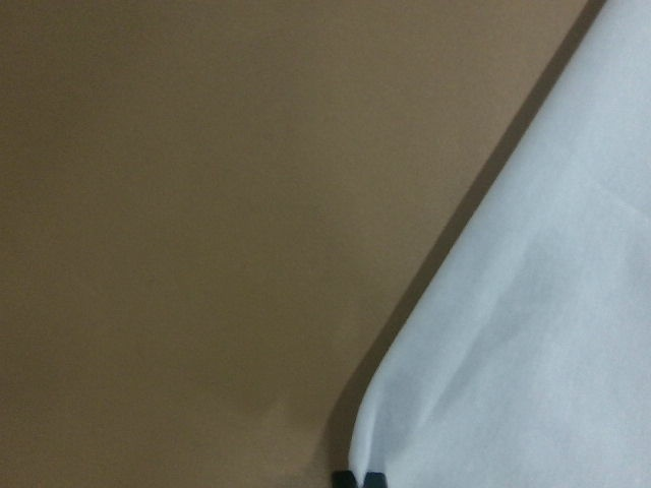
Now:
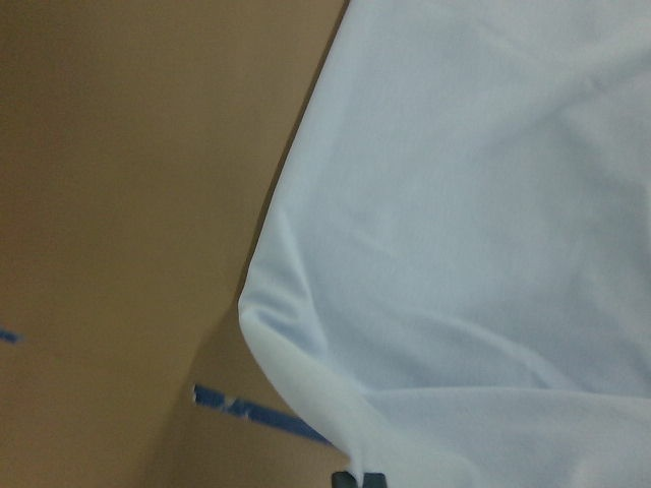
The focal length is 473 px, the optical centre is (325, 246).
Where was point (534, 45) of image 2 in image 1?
out of view
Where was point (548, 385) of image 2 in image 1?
out of view
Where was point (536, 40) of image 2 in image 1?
out of view
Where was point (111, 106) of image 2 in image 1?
out of view
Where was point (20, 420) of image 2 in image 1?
out of view
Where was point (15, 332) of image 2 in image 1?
out of view
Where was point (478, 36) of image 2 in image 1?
out of view
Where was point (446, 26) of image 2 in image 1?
out of view
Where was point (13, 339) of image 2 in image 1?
out of view
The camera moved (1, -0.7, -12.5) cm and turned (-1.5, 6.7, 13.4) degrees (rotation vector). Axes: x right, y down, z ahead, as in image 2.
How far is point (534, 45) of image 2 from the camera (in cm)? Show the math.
Match in image 1: out of view, so can't triangulate
Depth by eye ≈ 32.0 cm
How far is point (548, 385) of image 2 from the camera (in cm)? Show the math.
Match in image 1: out of view, so can't triangulate
Depth by eye ≈ 30.6 cm
